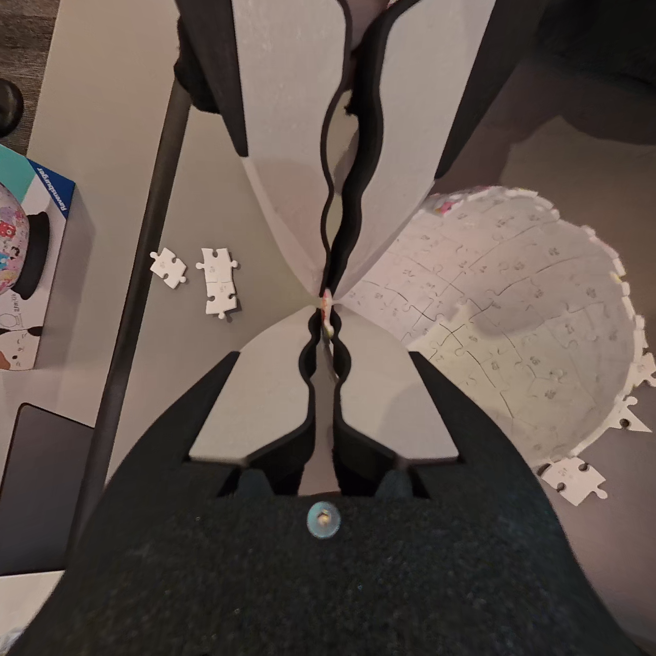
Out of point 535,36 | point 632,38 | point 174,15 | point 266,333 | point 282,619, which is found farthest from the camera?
point 174,15

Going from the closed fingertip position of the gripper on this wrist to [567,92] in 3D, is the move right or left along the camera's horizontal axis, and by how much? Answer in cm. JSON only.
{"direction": "right", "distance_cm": 17.0}

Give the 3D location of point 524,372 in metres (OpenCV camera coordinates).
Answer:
(0.109, 0.025, 0.153)

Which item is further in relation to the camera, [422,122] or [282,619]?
[422,122]

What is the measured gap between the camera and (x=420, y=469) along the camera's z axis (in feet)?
0.200

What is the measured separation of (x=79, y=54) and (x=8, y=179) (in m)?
0.161

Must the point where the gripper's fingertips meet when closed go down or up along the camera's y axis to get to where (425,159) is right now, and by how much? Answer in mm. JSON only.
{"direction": "up", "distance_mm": 42}

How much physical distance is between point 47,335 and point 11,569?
0.768ft

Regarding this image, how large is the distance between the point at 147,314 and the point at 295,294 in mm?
142

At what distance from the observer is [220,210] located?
243 mm

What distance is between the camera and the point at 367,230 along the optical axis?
0.311 ft

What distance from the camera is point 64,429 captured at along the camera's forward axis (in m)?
0.266

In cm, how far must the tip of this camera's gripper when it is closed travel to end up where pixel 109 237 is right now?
25.2

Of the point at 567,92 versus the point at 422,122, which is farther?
the point at 567,92

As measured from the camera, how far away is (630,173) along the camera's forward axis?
0.186 metres

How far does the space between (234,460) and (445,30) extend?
115 mm

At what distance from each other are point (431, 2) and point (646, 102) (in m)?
0.237

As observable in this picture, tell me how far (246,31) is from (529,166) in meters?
0.216

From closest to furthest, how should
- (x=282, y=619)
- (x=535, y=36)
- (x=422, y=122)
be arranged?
(x=282, y=619), (x=422, y=122), (x=535, y=36)

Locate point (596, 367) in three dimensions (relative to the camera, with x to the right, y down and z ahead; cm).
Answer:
(11.2, 1.6, 11.5)

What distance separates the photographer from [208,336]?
24.1 cm

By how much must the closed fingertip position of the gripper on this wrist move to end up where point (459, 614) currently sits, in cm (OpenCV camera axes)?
(2.0, 5.0, -10.4)

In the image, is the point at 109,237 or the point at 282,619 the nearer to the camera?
the point at 282,619

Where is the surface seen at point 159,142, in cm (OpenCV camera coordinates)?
(-15.7, -17.3, 25.6)

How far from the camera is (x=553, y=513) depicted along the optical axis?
54mm

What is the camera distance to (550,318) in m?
0.142

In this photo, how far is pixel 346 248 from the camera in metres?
0.098
